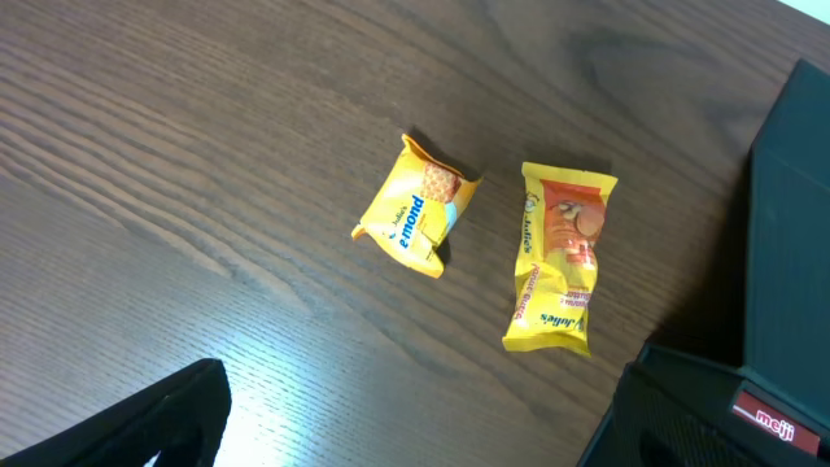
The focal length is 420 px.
Only counting the approach direction, the yellow packet at (568, 193) is forward of the fingertip plane by 18.0 cm.
Taken left-right from the claw, the yellow packet at (568, 193) is located 9.6 cm right.
